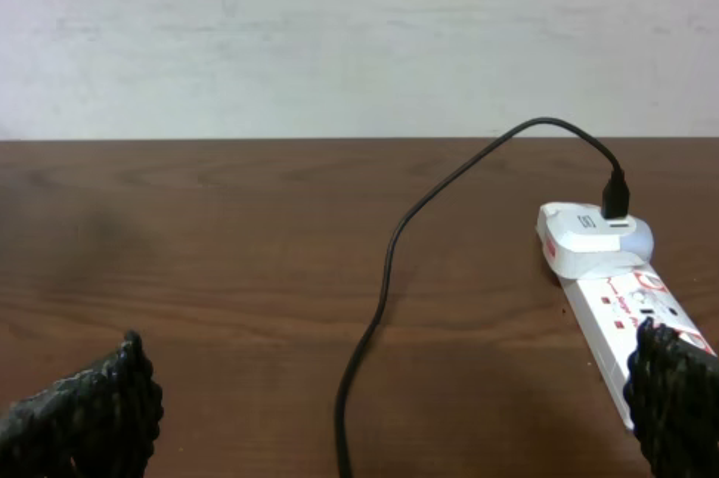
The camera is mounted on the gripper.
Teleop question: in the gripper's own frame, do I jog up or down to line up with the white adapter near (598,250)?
down

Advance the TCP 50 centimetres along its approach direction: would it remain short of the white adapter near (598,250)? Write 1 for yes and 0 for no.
0

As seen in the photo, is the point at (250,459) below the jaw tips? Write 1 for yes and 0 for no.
1

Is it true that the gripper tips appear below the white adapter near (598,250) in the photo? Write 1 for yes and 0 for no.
1

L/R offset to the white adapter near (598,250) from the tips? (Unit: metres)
right: 0.143

